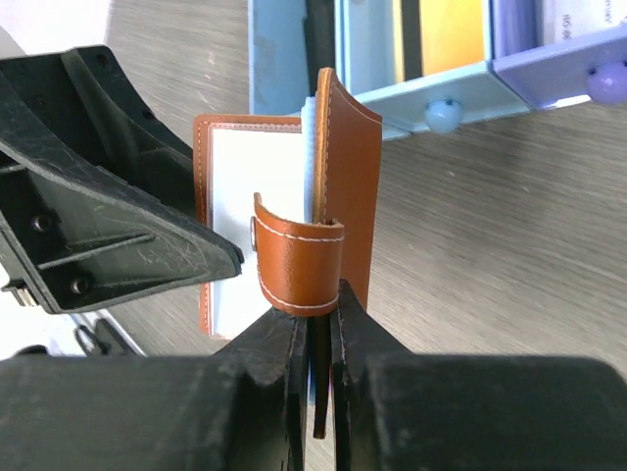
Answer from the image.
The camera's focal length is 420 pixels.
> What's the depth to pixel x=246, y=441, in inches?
1.5 in
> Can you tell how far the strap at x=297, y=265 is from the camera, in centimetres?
9.7 cm
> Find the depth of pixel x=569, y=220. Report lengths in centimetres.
21.4 cm
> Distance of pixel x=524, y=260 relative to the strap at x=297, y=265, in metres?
0.178 m
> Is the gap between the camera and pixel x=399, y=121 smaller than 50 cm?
yep
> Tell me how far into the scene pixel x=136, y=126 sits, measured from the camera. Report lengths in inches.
7.6 in
